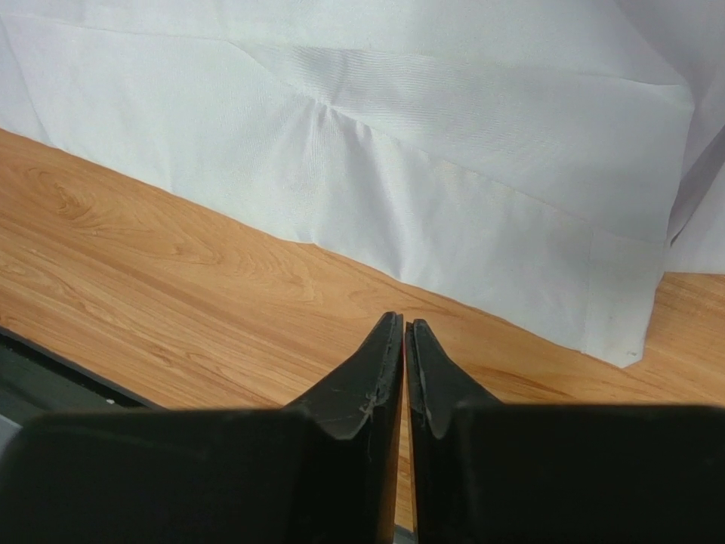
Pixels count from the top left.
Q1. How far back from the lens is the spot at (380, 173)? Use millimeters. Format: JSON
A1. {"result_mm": 181}

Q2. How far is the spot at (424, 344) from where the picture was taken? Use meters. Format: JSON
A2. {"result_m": 0.113}

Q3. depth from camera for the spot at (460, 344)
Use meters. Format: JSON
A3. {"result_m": 0.228}

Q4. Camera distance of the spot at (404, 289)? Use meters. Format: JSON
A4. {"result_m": 0.225}

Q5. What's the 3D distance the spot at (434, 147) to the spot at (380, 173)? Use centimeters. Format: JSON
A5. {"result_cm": 2.4}

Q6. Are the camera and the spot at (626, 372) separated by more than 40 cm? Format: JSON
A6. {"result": false}

